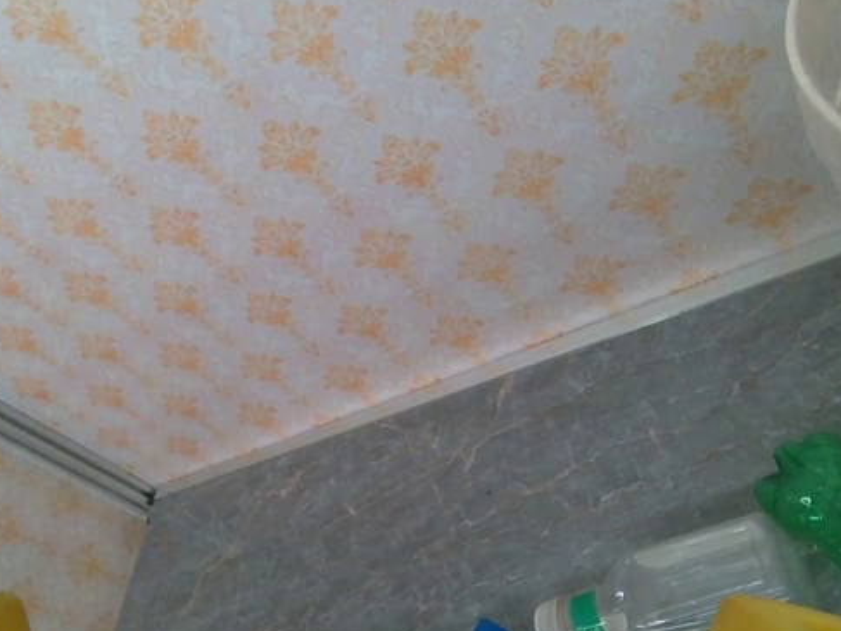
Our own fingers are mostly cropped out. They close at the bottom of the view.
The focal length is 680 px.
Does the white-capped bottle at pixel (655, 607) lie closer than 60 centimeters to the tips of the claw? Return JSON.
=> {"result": true}
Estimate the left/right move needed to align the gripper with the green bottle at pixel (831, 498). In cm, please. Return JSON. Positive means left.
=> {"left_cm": -25.4}
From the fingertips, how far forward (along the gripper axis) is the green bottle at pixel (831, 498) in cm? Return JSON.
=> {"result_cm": 23.1}
